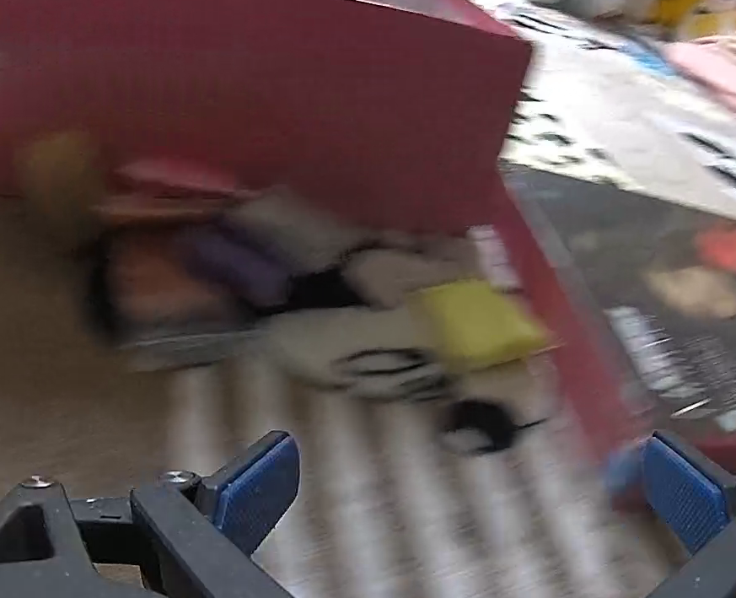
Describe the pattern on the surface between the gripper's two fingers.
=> It has blurry, pale stripes running over a brownish-grey background.
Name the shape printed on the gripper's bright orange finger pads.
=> The finger pads are blue.
Which of the two, the surface at (394, 71) or the surface at (179, 534), is further from the camera?
=> the surface at (394, 71)
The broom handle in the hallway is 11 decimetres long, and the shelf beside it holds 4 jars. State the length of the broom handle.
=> The broom handle is 11 decimetres long.
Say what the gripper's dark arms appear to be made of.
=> Black plastic.
